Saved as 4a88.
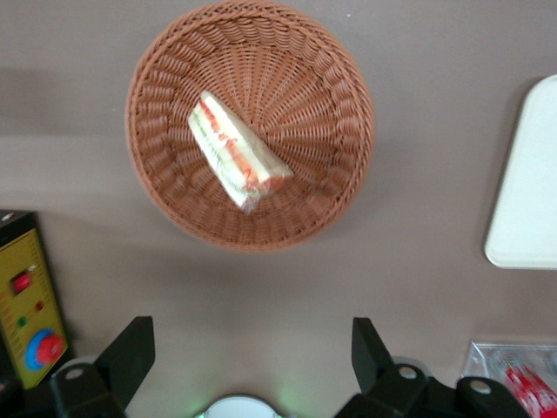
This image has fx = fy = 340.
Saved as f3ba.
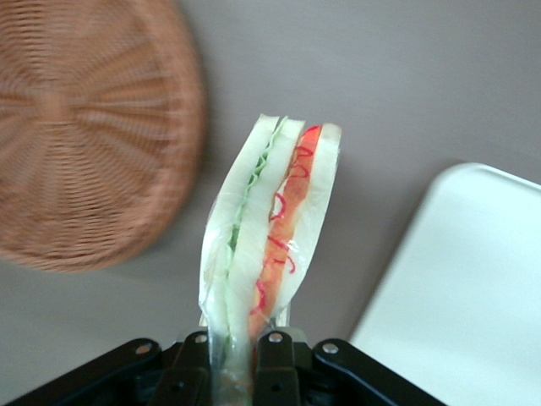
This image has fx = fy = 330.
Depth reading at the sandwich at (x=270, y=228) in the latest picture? around 13.3 centimeters
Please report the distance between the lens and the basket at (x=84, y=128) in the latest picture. around 29.8 centimeters
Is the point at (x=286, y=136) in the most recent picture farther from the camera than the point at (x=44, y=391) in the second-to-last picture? yes
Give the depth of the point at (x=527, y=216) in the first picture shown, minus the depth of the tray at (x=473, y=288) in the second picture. 16.6 centimeters
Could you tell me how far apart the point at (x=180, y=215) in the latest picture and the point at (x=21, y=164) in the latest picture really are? around 16.1 centimeters
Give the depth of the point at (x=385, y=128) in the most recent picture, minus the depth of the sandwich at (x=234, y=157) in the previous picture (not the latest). -7.5 centimeters
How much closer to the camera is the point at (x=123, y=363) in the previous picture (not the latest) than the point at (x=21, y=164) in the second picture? 19.9 centimeters
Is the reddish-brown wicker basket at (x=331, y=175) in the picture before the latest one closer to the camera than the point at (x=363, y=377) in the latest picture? no
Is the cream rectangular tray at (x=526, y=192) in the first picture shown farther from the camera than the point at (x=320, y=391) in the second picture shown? yes
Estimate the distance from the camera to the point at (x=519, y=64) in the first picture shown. around 40.7 centimeters
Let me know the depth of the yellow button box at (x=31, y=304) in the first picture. around 49.6 centimeters
